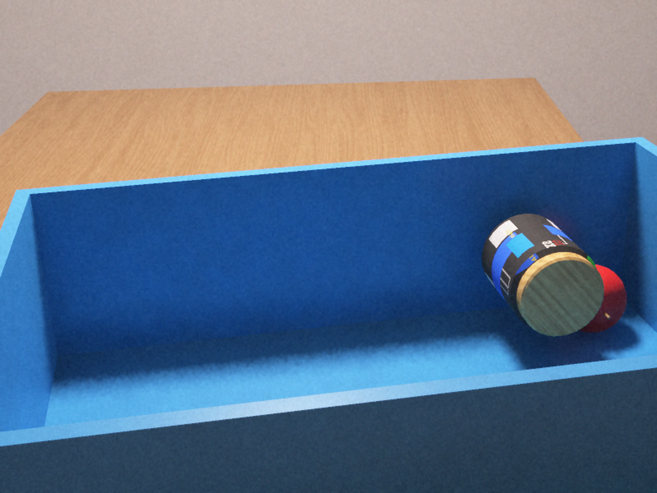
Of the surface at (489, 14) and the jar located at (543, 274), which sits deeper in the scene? The surface at (489, 14)
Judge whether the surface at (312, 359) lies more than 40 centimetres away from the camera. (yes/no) Yes
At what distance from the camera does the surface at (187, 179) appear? About 86.0 centimetres
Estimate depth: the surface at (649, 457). About 57.1 centimetres
